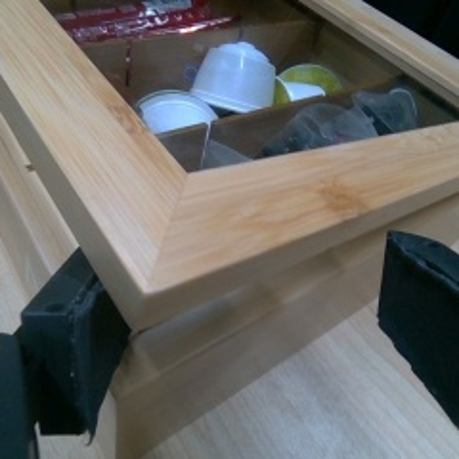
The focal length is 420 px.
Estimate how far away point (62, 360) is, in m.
0.064
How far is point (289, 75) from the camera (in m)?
0.250
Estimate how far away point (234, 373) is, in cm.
14.6
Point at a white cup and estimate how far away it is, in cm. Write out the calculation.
Position in the image: (236, 79)
Opposite edges: (204, 65), (273, 88)
Apparent size = sqrt((273 - 204)^2 + (88 - 65)^2) = 73 px
True size: about 3.8 cm
Distance = focal length * true size / apparent size = 420 * 3.8 / 73 = 21.9 cm
